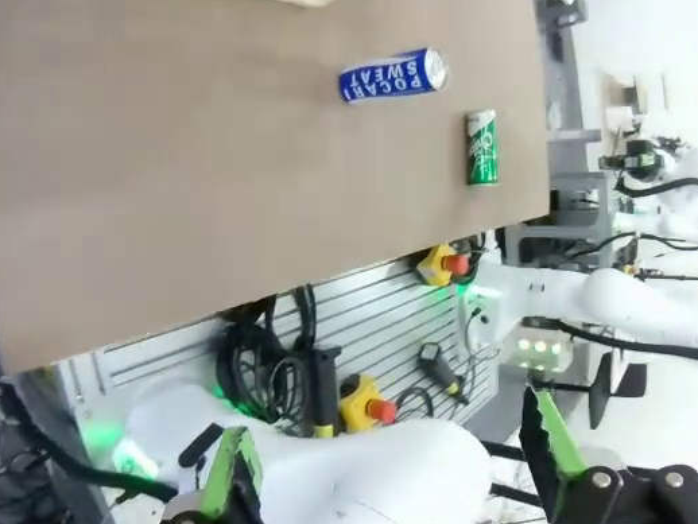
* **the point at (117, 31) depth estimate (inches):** 15
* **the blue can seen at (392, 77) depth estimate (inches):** 21
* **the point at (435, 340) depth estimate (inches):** 41
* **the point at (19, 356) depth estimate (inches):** 13
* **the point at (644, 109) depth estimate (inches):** 97
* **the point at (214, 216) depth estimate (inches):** 19
